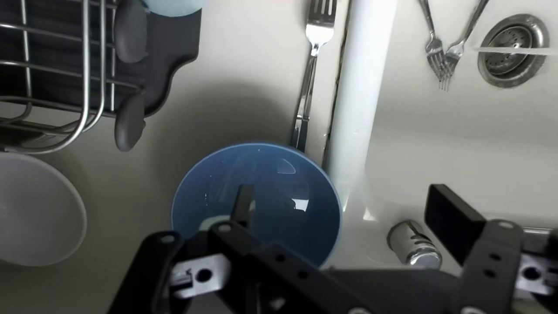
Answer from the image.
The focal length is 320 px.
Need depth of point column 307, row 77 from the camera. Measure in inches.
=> approximately 13.1 in
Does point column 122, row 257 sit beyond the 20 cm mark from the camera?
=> yep
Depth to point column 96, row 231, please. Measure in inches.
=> approximately 15.2 in
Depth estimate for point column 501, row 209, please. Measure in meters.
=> approximately 0.574 m
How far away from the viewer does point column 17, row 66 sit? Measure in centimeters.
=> approximately 27.5 cm
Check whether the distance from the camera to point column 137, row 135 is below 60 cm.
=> yep
